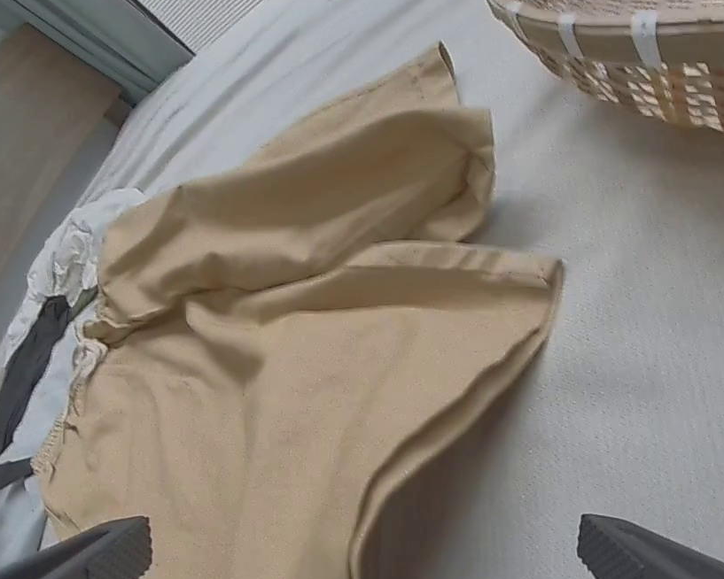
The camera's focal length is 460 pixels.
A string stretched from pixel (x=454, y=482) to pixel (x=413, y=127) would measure 156 mm.
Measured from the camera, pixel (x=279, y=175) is 264 mm away.
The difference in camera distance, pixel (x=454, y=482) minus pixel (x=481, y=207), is -41 mm.
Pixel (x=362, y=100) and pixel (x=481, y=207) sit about 191 mm from each other.
